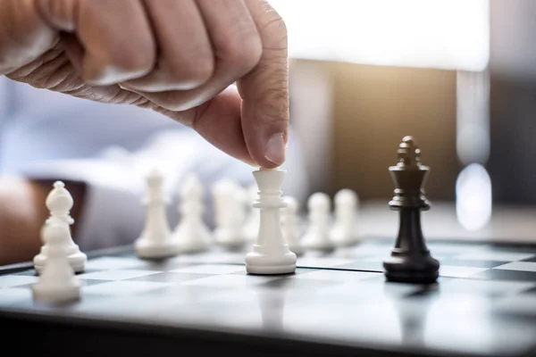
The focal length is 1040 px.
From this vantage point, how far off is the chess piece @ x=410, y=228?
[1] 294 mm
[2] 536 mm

2

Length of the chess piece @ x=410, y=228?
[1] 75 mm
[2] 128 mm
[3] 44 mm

1

